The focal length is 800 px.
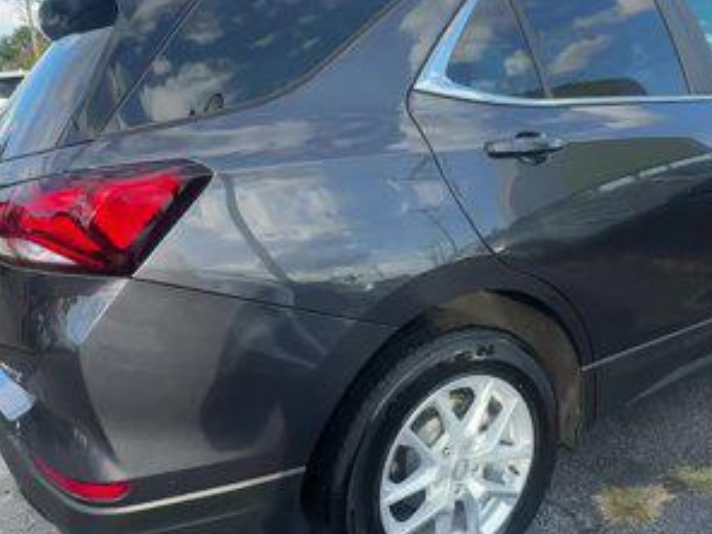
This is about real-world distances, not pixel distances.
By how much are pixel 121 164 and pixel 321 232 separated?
47 cm

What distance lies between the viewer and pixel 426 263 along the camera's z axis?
198 centimetres

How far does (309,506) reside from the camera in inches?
81.4

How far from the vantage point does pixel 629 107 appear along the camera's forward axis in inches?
97.5

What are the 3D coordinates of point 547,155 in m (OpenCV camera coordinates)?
(0.54, -0.32, 2.22)

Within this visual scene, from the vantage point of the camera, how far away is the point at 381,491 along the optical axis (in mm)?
2072

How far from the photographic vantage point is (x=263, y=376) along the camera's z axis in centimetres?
181

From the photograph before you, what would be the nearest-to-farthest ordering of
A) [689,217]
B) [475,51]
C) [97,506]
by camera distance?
1. [97,506]
2. [475,51]
3. [689,217]

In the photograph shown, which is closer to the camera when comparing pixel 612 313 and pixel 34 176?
pixel 34 176

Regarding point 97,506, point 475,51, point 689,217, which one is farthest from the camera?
point 689,217

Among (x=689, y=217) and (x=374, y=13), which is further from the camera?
(x=689, y=217)

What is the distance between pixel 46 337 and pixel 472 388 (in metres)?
1.11

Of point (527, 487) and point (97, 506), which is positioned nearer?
point (97, 506)

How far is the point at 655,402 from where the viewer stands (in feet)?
10.9

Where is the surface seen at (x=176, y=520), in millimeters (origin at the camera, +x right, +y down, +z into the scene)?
(-407, 573, 1844)

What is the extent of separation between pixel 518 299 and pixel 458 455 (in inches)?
18.3

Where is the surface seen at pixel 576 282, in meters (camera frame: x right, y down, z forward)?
(0.64, 0.04, 2.33)

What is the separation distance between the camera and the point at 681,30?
110 inches

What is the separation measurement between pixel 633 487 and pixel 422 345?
1.17 meters

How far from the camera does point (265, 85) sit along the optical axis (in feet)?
6.38

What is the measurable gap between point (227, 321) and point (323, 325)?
0.23m

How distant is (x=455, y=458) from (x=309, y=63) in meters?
1.13

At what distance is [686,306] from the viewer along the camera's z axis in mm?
2684
